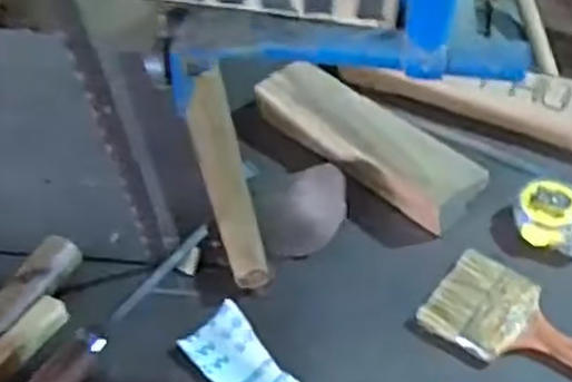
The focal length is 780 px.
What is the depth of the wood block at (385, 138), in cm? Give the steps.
Opposite edges: (265, 78), (465, 211)
Physical size ≈ 22.9 cm
Size in the image = √((465 - 265)² + (211 - 78)²) = 240 px
Distance = focal length × physical size / size in the image = 780 × 22.9 / 240 = 74.4 cm
